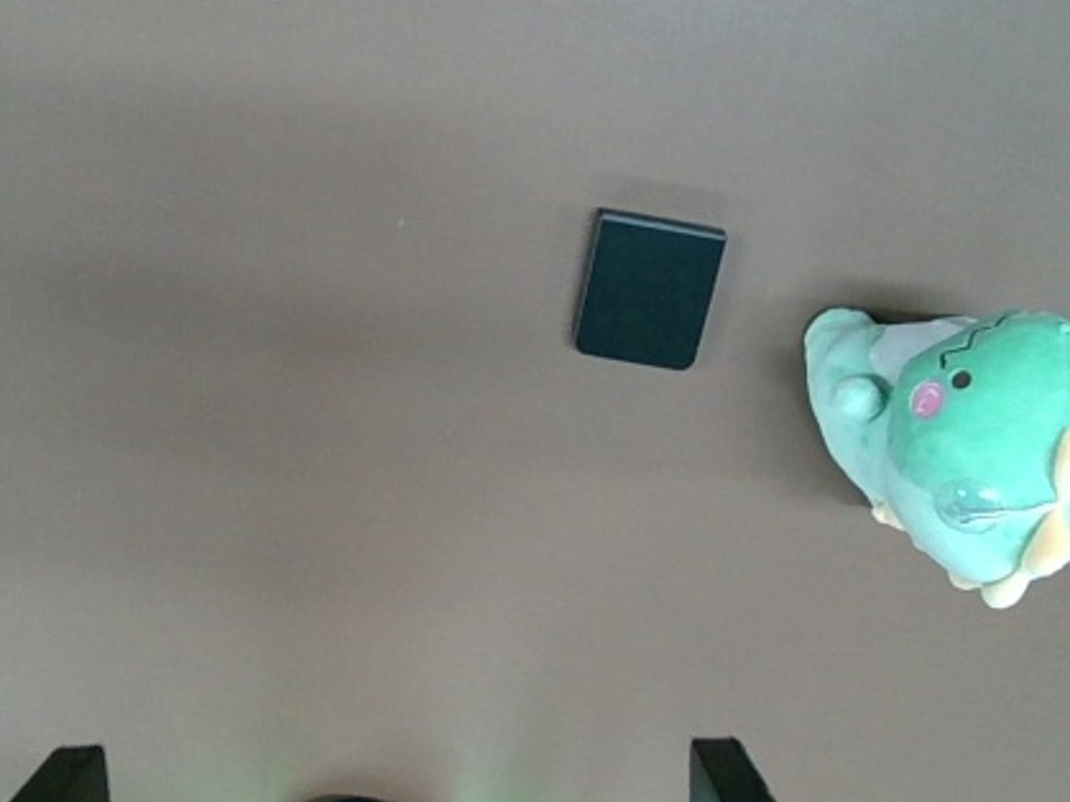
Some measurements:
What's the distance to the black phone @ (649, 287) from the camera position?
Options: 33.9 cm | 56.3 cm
56.3 cm
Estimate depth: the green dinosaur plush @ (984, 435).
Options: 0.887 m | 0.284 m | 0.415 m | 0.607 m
0.415 m
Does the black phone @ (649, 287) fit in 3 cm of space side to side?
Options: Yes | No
No
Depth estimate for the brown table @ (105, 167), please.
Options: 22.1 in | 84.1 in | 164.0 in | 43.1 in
22.1 in
